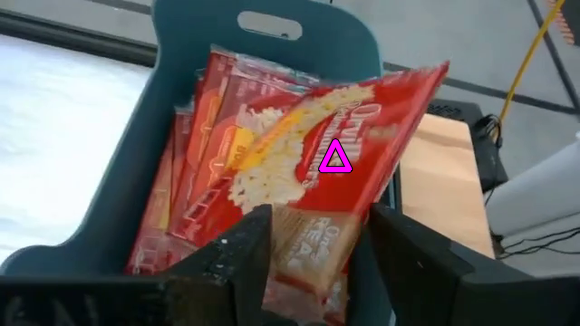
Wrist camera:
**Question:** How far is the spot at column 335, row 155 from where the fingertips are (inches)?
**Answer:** 1.2

